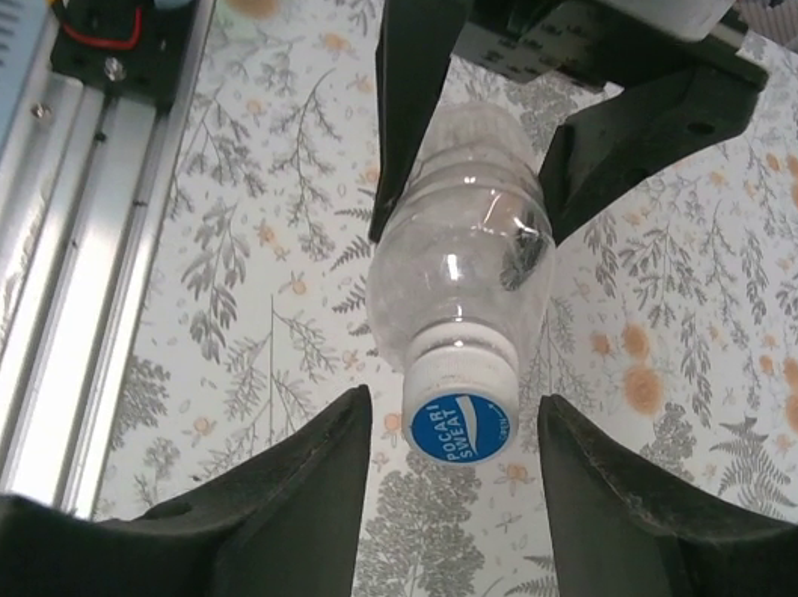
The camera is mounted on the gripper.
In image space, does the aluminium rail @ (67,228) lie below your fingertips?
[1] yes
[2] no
2

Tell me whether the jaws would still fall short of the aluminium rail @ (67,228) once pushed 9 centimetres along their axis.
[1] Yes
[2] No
1

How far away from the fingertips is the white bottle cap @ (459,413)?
0.4 centimetres

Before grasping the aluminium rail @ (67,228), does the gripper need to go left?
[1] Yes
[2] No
1

